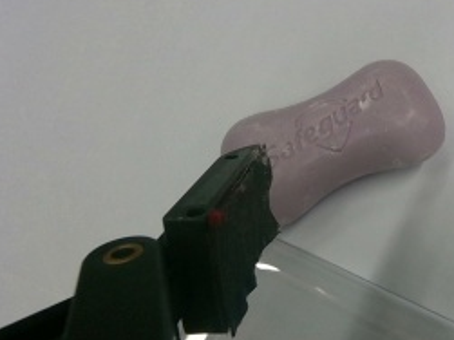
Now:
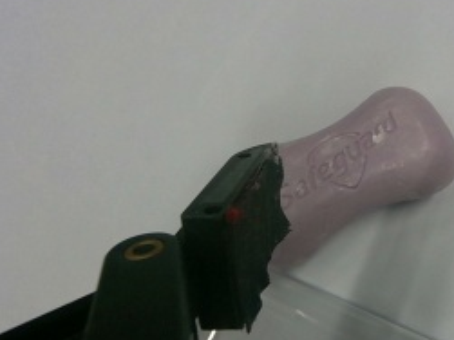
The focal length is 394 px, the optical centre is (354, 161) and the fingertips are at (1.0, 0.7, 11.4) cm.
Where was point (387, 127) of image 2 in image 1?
[374, 95]
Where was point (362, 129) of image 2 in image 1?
[349, 96]
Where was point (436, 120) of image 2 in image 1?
[423, 89]
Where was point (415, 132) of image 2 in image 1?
[400, 100]
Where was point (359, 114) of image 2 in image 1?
[347, 84]
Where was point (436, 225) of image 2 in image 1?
[423, 193]
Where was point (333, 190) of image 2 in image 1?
[319, 153]
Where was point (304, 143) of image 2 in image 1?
[292, 109]
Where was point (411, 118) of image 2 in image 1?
[398, 87]
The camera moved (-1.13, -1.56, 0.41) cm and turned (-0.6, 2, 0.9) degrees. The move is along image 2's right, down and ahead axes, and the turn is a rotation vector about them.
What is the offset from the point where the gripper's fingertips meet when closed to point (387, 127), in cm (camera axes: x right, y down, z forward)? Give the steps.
Same point in image 1: (374, 95)
Lens distortion: small
Without the rotation = (374, 95) rotated by (0.6, -2, -0.9) degrees = (359, 91)
Shift in y = 91 - 127 = -36 px
Pixels from centre = 91 - 161 = -70 px
Depth = (focal length × move down - pixels from centre × move ahead) / shift = (394 × (-1.56) - (-70) × 0.41) / (-36) = (-614.64 - (-28.7)) / (-36) = -585.94 / (-36) = 16.3 cm
Right of the camera = (x - centre x) × depth / focal length = (387 - 354) × 16.3 / 394 = 1.4 cm
Down from the camera = (y - centre y) × depth / focal length = (127 - 161) × 16.3 / 394 = -1.4 cm
Offset = (right, down, depth) - fingertips = (1.4, -1.4, 16.3) - (1.0, 0.7, 11.4) = (0.4, -2.1, 4.9) cm
Would the fingertips close on that exact spot? no
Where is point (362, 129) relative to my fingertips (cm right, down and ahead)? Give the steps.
Same point in image 1: (349, 96)
Lens distortion: small
Without the rotation = (349, 96) rotated by (0.6, -2, -0.9) degrees = (334, 92)
Shift in y = 92 - 129 = -37 px
Pixels from centre = 92 - 161 = -69 px
Depth = (focal length × move down - pixels from centre × move ahead) / shift = (394 × (-1.56) - (-69) × 0.41) / (-37) = (-614.64 - (-28.29)) / (-37) = -586.35 / (-37) = 15.8 cm
Right of the camera = (x - centre x) × depth / focal length = (362 - 354) × 15.8 / 394 = 0.3 cm
Down from the camera = (y - centre y) × depth / focal length = (129 - 161) × 15.8 / 394 = -1.3 cm
Offset = (right, down, depth) - fingertips = (0.3, -1.3, 15.8) - (1.0, 0.7, 11.4) = (-0.7, -2.0, 4.4) cm
Would the fingertips close on that exact spot? no
